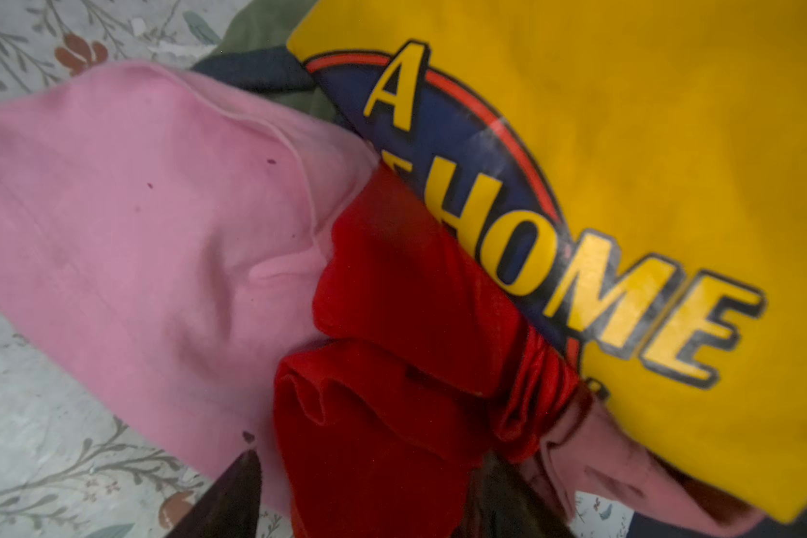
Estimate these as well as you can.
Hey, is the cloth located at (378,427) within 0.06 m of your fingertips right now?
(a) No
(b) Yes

(b) Yes

